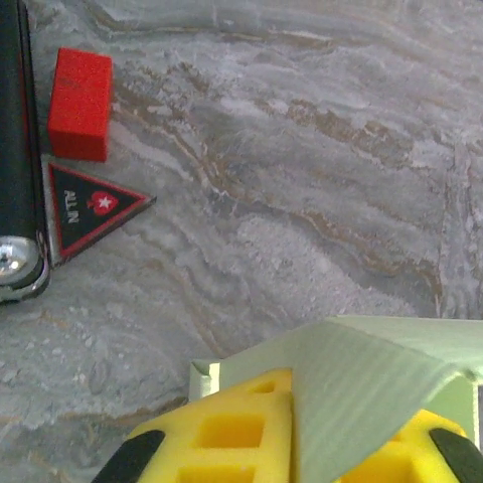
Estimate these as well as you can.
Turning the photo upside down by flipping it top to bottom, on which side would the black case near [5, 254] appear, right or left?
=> left
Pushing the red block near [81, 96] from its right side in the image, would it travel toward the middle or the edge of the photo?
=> the edge
